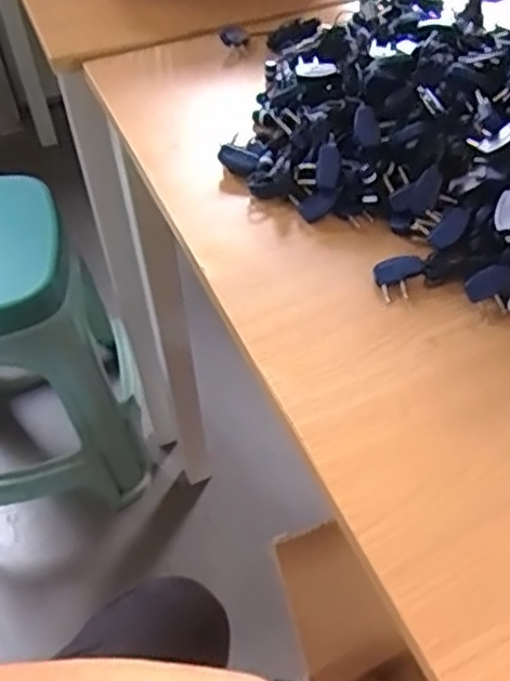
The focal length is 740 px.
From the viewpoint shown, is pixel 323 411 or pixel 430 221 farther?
pixel 430 221

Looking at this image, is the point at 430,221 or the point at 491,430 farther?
the point at 430,221

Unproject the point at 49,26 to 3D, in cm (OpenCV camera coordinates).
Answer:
(-24.6, -37.8, 90.8)

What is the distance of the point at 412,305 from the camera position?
0.523 metres

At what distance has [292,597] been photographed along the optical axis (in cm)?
67.0

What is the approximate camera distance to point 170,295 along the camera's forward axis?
42.86 inches

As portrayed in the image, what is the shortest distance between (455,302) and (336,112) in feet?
0.646

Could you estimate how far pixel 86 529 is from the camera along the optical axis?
4.407 feet

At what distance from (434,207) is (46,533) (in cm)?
103.3

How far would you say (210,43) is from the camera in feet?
2.559

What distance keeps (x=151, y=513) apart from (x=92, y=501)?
103mm

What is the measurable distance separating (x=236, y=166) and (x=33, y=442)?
1102 mm

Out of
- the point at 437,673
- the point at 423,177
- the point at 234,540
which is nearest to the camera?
the point at 437,673

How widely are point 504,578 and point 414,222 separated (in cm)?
27.5

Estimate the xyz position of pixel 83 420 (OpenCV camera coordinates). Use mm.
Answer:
(-265, 125, 1190)

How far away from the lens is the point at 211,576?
1272mm

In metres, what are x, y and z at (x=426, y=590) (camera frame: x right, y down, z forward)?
(0.092, 0.134, 0.395)

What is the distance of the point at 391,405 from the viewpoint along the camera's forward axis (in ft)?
1.539

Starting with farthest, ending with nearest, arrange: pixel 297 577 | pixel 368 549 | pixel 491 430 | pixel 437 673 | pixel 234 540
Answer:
pixel 234 540, pixel 297 577, pixel 491 430, pixel 368 549, pixel 437 673

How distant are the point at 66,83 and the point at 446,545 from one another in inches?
26.15

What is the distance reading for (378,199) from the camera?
575mm

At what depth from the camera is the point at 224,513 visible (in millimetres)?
1317
